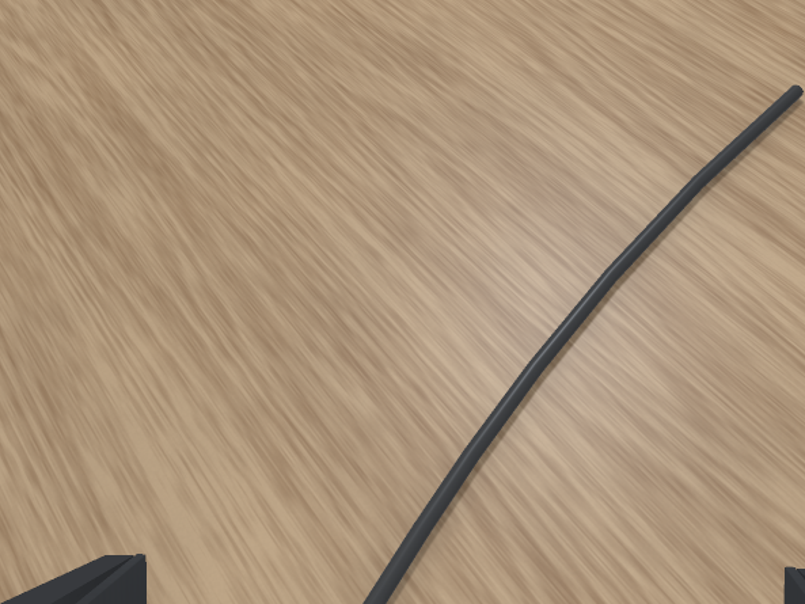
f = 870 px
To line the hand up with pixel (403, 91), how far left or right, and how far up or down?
3.5 cm left, 10.6 cm up.
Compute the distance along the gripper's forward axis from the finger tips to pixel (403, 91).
17.7 cm.
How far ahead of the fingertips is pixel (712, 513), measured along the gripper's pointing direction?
7.4 cm.
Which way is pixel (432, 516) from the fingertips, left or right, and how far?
1.3 cm left.
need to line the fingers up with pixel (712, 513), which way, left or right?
Right.
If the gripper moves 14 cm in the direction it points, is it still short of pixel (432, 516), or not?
No.
